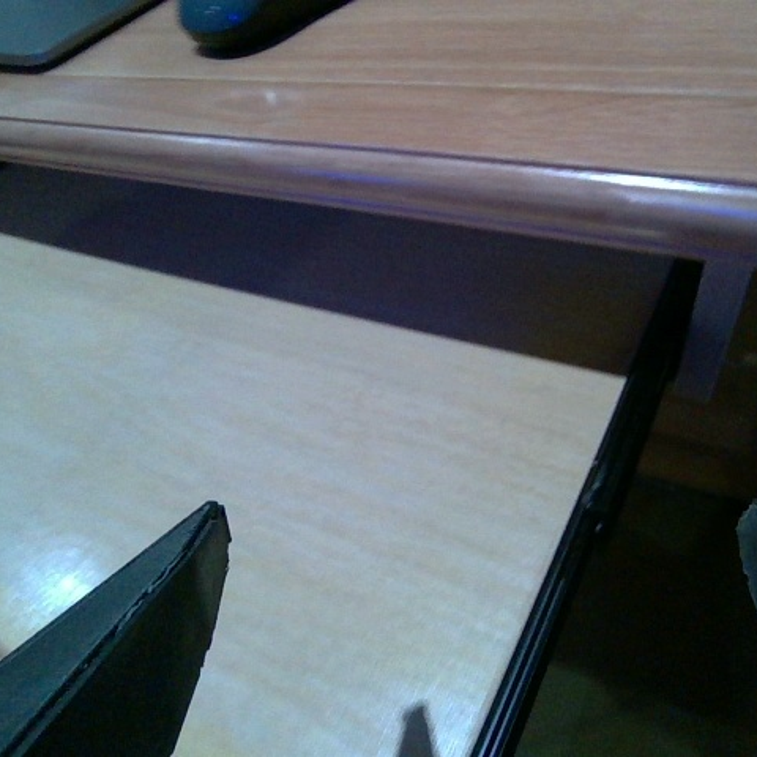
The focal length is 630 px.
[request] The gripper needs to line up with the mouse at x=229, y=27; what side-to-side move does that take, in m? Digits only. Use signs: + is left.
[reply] +0.102
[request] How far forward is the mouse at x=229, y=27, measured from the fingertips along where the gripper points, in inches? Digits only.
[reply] 10.3
